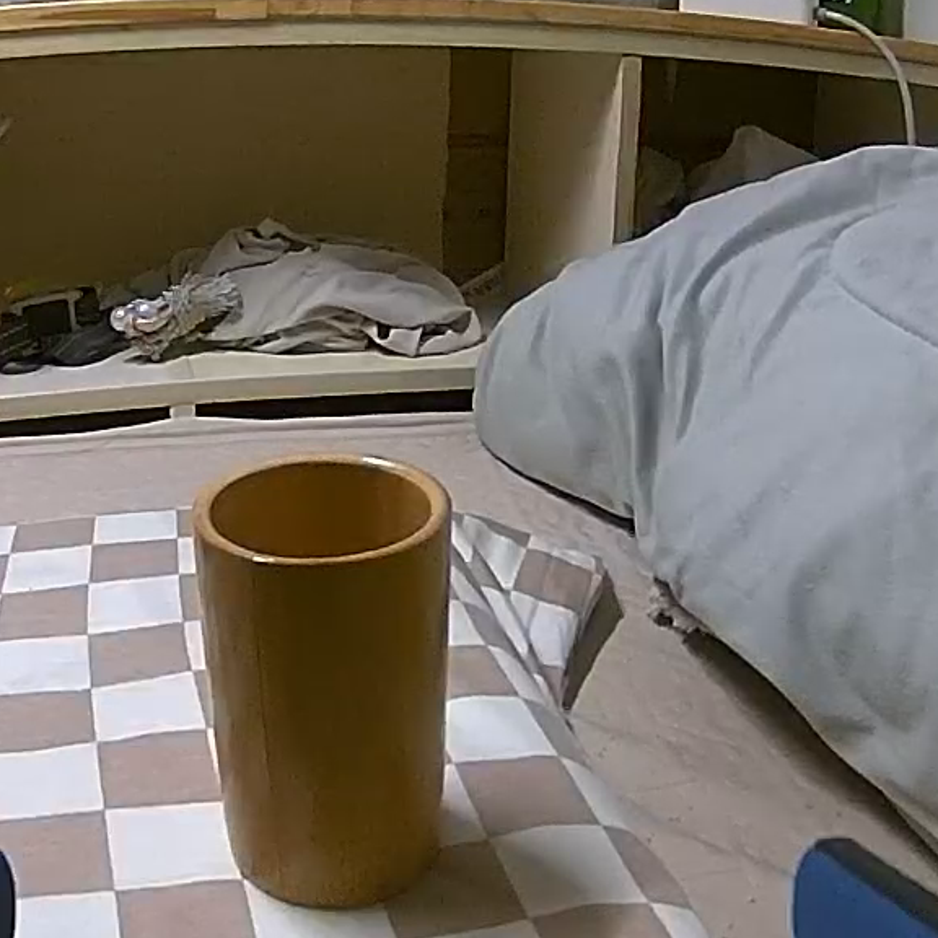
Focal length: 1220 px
Does the brown bamboo cup measure less than 4 cm in width?
Answer: Nope
Tell me whether the brown bamboo cup is left or right of the checked cloth at pixel (61,722) in the image.
Answer: Right
